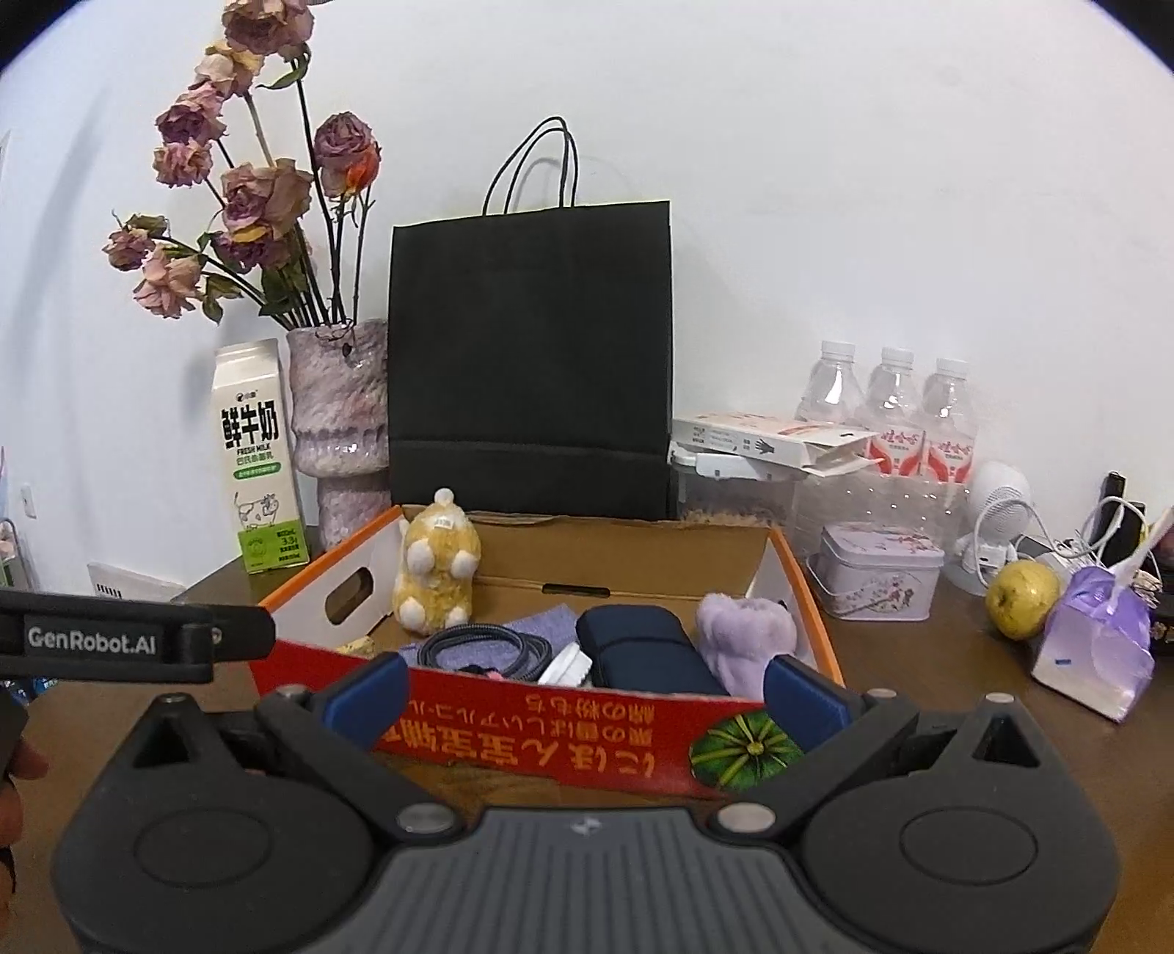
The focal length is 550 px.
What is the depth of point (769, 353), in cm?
49.2
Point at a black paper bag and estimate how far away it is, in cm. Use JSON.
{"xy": [532, 326], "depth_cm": 41.6}
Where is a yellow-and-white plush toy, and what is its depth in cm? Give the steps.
Pixel: (442, 544)
Opposite edges: (402, 558), (477, 566)
Apparent span = sqrt((477 - 402)**2 + (566 - 558)**2) = 75 px
Physical span ~ 5.2 cm
Depth = focal length * physical span / apparent span = 550 * 5.2 / 75 = 38.1 cm
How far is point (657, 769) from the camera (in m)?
0.246
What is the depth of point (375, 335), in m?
0.458
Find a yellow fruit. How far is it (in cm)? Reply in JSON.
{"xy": [1025, 591], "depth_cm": 34.2}
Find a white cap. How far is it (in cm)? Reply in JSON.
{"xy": [833, 349], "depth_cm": 44.7}
